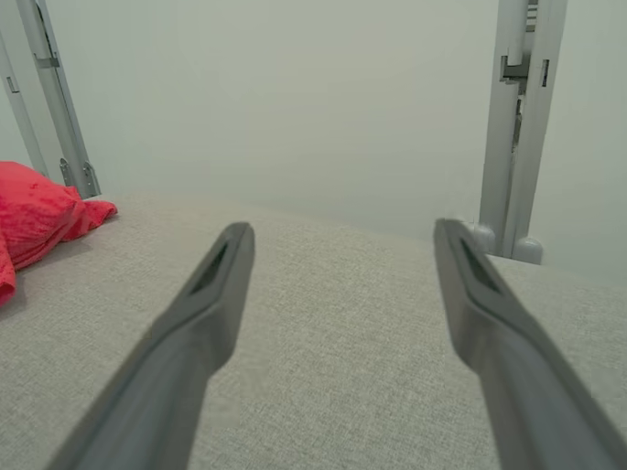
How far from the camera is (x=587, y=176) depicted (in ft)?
1.920

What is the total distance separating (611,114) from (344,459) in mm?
533

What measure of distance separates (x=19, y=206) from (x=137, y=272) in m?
0.130

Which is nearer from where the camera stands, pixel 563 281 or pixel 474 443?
pixel 474 443

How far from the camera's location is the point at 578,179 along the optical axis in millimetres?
593

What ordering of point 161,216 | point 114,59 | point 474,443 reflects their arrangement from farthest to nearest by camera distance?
point 114,59, point 161,216, point 474,443

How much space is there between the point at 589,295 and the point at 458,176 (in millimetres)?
365

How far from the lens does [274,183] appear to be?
891 millimetres

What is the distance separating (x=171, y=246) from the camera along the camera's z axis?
458 mm

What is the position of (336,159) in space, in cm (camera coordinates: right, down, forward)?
(4.2, -13.3, 79.0)

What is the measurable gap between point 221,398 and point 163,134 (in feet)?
2.689

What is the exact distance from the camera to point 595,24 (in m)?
0.504

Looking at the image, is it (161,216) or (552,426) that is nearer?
(552,426)

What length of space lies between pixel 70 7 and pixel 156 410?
3.771ft

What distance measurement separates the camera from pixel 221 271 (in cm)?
9.7

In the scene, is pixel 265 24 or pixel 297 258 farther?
pixel 265 24

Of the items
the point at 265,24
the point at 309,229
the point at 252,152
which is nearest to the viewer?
the point at 309,229

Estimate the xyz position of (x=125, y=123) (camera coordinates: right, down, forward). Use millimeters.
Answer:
(-429, -256, 1037)

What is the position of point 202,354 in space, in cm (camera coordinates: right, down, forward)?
(-2.0, 2.2, 8.5)

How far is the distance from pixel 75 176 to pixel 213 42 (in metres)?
0.610

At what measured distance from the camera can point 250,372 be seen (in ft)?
0.976

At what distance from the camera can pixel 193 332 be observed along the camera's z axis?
8.4 cm

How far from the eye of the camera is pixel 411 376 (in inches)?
11.17
